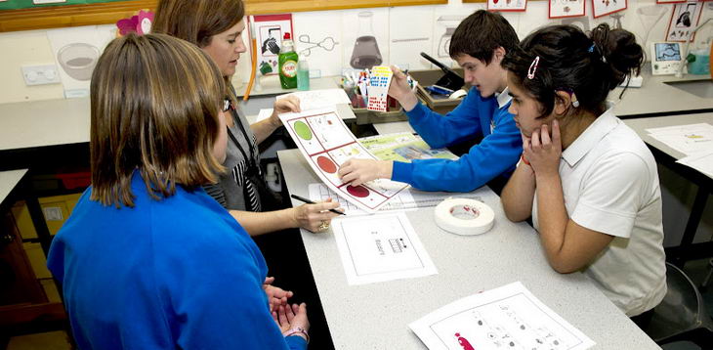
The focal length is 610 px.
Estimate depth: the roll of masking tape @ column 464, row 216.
Roughly 1.40 metres from the viewpoint.
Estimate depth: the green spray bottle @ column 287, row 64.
Roughly 2.14 metres from the viewpoint.
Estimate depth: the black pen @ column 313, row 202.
Roughly 1.36 metres from the viewpoint.
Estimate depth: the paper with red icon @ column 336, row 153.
Roughly 1.55 metres from the viewpoint.
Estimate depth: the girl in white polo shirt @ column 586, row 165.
Roughly 1.21 metres from the viewpoint.
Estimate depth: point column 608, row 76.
Roughly 1.18 metres from the viewpoint.
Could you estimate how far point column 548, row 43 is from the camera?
I'd estimate 1.18 metres.
